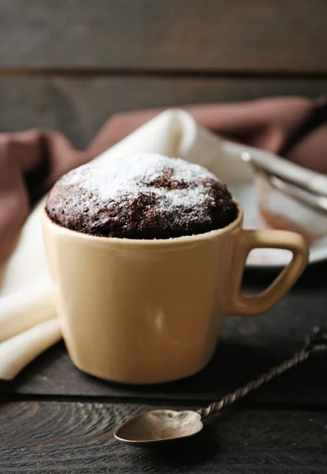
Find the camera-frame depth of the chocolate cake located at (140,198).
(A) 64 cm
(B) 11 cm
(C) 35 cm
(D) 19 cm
C
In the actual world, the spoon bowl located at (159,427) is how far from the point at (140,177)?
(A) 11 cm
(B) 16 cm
A
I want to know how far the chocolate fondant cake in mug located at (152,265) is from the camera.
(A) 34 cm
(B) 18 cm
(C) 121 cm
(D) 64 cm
A
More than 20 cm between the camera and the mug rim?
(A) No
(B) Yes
B
